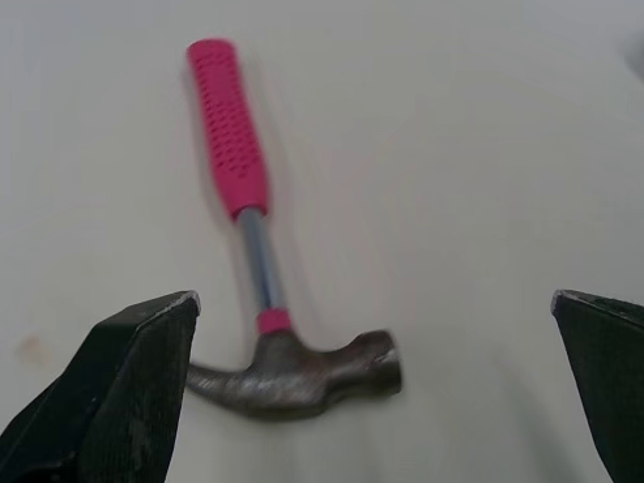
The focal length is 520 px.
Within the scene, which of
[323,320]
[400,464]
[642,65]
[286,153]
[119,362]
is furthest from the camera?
[642,65]

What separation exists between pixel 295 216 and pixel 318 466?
0.302ft

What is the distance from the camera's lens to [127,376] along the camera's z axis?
0.219 ft

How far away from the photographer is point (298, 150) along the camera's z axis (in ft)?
0.717

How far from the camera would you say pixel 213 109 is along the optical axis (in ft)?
0.698

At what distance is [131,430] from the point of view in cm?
6.7

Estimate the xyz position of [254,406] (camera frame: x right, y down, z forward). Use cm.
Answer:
(-1.9, 4.7, 14.6)

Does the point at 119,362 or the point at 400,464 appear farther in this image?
the point at 400,464

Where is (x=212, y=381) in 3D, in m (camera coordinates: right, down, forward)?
(-0.031, 0.041, 0.147)

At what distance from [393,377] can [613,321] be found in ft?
0.267

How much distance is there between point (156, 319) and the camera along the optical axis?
79mm

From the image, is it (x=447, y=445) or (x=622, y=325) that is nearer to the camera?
(x=622, y=325)

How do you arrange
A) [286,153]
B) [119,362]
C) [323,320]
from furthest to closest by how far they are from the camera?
[286,153]
[323,320]
[119,362]

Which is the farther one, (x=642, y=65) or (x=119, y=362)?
(x=642, y=65)

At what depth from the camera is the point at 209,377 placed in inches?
5.82

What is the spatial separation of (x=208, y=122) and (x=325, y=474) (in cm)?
14.1

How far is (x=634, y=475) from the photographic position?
0.243 ft

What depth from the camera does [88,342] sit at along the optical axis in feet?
0.232

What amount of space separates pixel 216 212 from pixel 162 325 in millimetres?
122

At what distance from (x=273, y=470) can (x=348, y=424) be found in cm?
2.6

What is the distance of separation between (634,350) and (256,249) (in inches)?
4.99

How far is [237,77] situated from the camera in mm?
223

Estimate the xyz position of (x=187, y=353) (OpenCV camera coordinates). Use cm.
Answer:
(-2.5, 2.1, 9.4)
